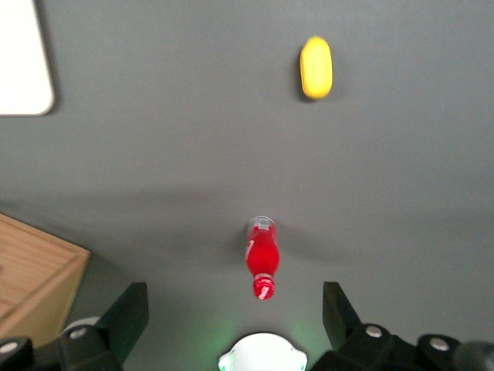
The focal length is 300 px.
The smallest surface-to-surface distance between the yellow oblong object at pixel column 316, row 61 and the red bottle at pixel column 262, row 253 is 0.210 m.
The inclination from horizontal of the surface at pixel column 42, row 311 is 87 degrees.
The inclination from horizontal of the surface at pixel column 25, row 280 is 86 degrees.
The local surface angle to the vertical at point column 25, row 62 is 90 degrees.
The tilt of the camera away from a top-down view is 17 degrees.
